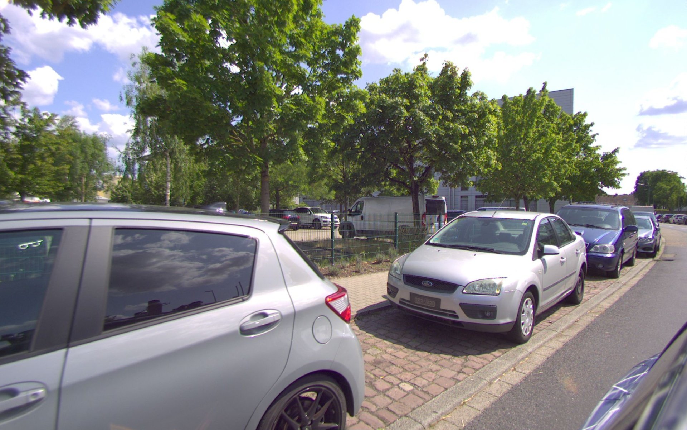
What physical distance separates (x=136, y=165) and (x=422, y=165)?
17011 millimetres

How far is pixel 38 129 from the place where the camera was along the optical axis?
17611 mm

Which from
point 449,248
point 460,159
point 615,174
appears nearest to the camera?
point 449,248

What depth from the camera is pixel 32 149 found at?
18.0 metres

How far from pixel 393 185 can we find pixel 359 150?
3399 mm

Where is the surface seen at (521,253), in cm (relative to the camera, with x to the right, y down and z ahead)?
(231, 52, 450)

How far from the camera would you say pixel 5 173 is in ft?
55.4

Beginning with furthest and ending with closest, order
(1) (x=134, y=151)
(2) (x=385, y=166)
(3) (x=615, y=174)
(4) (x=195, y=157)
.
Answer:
(3) (x=615, y=174) → (1) (x=134, y=151) → (2) (x=385, y=166) → (4) (x=195, y=157)

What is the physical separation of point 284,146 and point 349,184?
6938mm

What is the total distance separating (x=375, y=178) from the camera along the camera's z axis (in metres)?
13.7

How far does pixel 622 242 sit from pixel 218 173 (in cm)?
947

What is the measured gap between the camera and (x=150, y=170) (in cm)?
2300

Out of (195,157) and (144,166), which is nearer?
(195,157)

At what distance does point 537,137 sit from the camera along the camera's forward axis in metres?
19.8

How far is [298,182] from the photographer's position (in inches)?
1007

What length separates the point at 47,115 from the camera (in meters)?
18.6

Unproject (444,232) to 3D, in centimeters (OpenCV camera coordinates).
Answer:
(168, 33, 566)

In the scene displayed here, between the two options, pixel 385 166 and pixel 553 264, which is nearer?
pixel 553 264

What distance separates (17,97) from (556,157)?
23429 millimetres

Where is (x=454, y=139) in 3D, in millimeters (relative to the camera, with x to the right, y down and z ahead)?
(3722, -2200, 11471)

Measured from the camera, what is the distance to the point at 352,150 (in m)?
12.5

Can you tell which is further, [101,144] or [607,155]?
[101,144]

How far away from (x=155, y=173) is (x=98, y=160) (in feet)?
44.2
